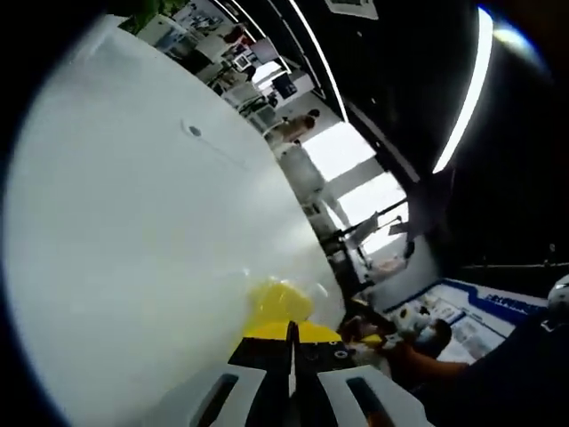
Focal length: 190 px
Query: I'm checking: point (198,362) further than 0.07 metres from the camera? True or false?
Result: True
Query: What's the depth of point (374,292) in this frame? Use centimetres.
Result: 392 centimetres
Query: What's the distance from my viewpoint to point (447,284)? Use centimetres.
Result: 289 centimetres
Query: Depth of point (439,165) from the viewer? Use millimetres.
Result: 1884 millimetres
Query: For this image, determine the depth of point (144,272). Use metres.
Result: 0.15 metres
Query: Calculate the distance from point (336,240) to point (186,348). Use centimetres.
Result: 102 centimetres
